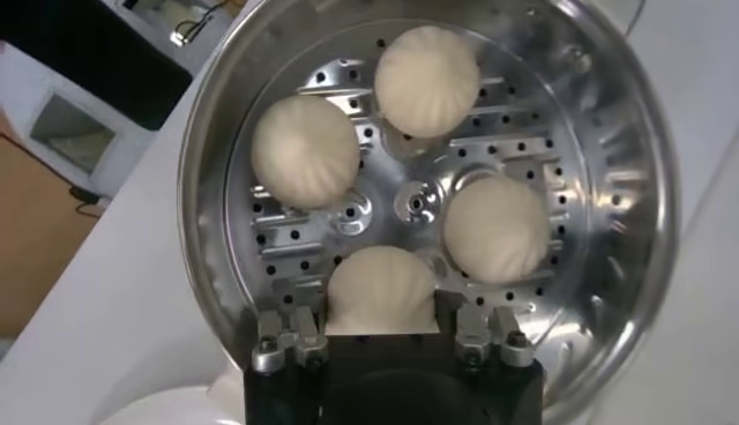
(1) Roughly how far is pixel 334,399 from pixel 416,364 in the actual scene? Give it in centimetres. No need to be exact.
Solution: 4 cm
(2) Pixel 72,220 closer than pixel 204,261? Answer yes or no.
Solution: no
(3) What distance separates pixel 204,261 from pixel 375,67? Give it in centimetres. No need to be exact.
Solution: 18 cm
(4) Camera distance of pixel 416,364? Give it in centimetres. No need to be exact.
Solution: 14 cm
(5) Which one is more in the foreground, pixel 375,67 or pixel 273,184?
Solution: pixel 273,184
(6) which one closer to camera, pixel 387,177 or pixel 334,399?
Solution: pixel 334,399
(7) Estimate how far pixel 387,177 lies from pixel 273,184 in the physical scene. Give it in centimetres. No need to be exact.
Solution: 8 cm
